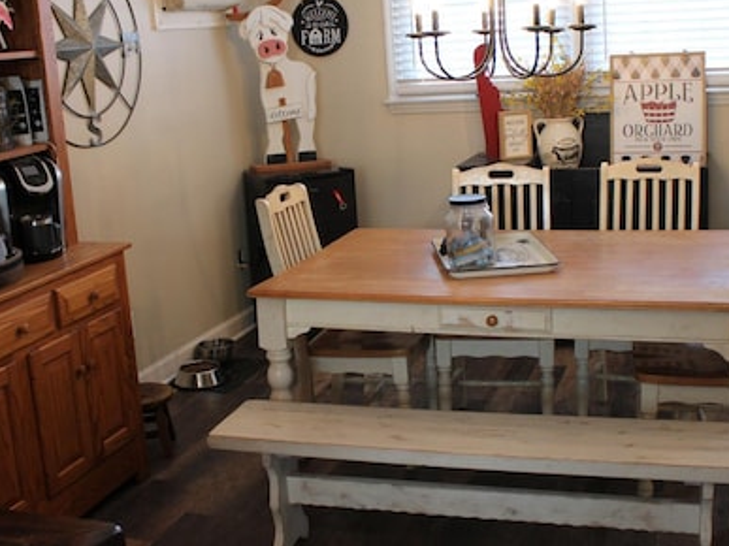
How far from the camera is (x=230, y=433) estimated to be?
9.61ft

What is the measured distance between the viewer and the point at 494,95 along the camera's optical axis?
5.08 meters

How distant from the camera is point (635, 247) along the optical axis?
3410 mm

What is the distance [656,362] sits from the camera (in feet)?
10.4

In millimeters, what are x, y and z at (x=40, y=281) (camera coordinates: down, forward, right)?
(25, 3102, -975)

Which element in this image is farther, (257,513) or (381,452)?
(257,513)

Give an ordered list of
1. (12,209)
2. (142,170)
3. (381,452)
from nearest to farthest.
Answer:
1. (381,452)
2. (12,209)
3. (142,170)

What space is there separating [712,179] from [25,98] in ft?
10.5

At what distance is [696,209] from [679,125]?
113 centimetres

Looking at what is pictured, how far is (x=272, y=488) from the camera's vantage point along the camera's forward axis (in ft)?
9.92

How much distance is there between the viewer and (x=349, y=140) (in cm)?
552

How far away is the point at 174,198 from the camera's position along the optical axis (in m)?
4.77

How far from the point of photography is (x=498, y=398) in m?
4.22

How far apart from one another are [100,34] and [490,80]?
1938 mm

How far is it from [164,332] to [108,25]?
4.58 ft

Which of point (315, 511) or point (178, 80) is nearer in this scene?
point (315, 511)

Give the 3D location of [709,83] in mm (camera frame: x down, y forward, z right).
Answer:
(-901, 4833, 1640)

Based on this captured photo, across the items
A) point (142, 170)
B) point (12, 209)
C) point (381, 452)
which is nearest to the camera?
point (381, 452)

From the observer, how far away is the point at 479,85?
16.7ft

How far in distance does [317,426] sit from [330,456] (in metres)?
0.12

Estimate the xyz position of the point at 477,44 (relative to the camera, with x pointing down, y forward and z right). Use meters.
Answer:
(-1.17, 5.20, 0.58)

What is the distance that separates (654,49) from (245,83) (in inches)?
82.1
